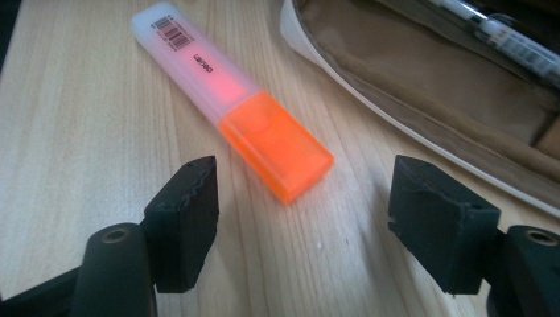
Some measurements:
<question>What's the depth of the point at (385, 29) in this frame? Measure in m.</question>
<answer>The point at (385, 29) sits about 0.140 m away.</answer>
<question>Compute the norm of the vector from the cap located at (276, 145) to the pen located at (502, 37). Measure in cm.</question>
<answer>It comes to 11.4 cm.</answer>
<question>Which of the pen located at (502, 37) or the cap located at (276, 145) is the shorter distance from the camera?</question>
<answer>The cap is nearer.</answer>
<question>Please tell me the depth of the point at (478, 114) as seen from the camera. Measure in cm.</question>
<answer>Depth: 12.0 cm.</answer>
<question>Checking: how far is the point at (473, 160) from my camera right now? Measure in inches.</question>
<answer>4.4 in, roughly.</answer>
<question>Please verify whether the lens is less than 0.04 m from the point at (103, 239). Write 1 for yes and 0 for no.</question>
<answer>0</answer>
